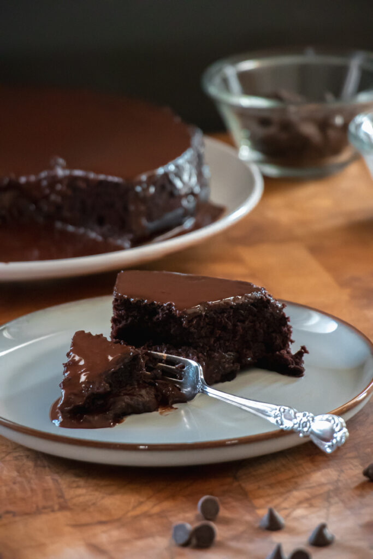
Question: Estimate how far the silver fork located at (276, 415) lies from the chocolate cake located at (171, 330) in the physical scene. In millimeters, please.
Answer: Around 90 millimeters.

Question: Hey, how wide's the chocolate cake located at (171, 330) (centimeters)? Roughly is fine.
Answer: Around 7 centimeters.

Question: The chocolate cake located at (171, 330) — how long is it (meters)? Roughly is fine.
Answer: Around 0.12 meters.

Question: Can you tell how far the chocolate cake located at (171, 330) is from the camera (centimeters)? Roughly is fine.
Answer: Around 57 centimeters.

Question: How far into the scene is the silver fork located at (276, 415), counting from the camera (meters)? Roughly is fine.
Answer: Around 0.51 meters.

